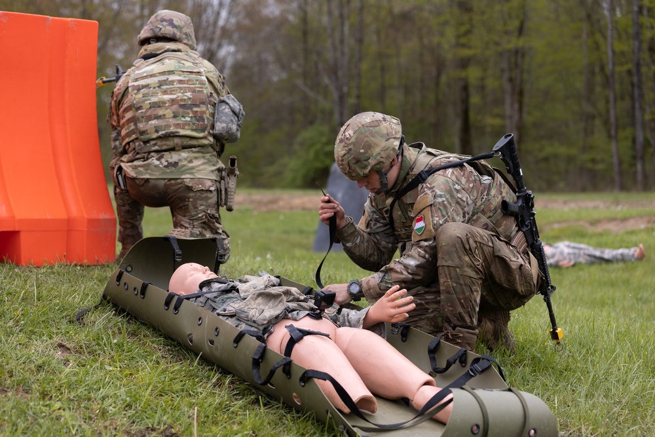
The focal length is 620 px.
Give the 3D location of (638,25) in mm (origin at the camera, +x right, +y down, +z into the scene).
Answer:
(11797, -7294, 23422)

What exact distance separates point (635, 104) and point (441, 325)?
26337 millimetres

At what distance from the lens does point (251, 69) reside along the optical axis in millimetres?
36906

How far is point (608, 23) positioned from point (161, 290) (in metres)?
27.5

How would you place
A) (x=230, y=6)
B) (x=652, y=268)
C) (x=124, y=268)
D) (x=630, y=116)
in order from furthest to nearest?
(x=630, y=116)
(x=230, y=6)
(x=652, y=268)
(x=124, y=268)

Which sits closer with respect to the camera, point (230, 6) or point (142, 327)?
point (142, 327)

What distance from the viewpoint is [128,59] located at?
91.0 ft

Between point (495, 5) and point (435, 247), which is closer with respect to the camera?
point (435, 247)

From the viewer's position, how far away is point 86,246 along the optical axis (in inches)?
207

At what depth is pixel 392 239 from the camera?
4453 mm

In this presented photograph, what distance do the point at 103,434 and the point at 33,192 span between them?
3.20 metres

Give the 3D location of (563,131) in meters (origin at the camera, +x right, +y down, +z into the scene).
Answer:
(14.98, -5.53, 39.22)

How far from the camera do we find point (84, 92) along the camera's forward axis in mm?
5523

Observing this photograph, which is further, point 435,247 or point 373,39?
point 373,39

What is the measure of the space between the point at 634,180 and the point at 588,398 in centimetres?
3568

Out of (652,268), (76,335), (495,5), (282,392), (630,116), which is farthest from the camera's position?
(630,116)

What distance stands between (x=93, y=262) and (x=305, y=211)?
13.6 metres

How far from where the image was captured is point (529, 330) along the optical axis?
459cm

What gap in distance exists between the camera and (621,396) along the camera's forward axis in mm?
3410

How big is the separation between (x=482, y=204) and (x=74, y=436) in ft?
8.60

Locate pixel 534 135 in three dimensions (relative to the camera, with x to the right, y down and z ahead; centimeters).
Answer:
(1300, -519, 3891)

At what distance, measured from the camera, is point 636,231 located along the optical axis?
466 inches

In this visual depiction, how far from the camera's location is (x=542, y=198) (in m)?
20.9
